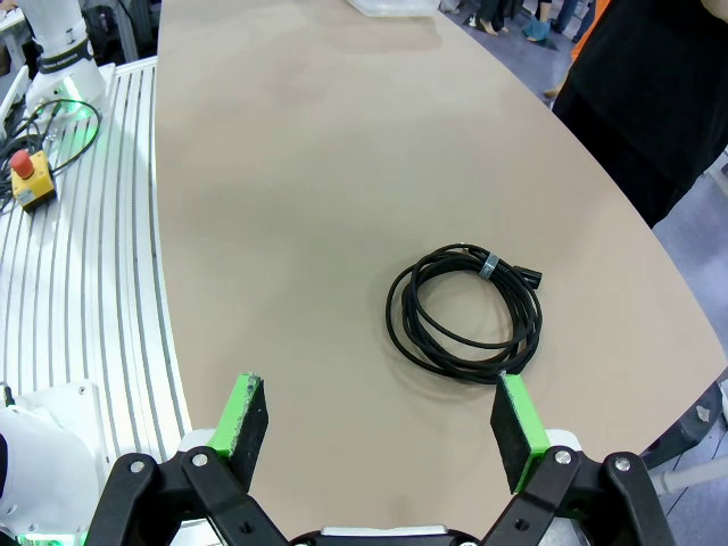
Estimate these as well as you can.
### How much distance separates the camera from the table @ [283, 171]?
44.7cm

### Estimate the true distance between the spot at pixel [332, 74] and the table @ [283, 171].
22.7cm

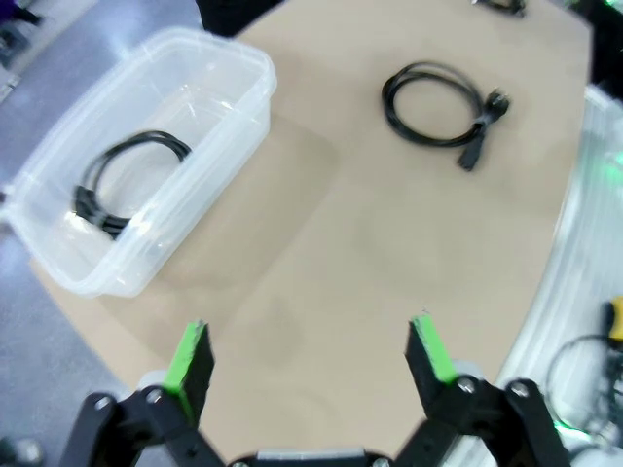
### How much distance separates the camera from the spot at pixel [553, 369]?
46.4cm

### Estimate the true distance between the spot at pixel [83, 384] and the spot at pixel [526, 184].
164.2cm

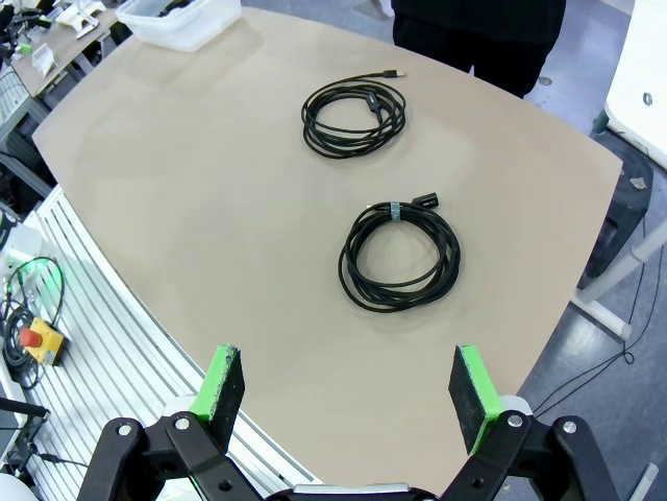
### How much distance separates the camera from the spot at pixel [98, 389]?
59.9cm

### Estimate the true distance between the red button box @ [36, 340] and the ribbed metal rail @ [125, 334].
21.2cm

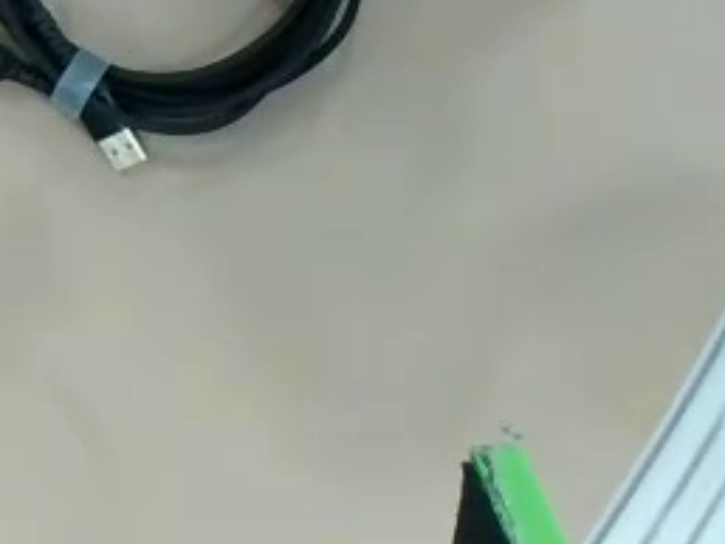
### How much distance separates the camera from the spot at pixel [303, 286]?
34.5cm

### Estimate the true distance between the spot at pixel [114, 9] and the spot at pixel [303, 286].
11.4cm

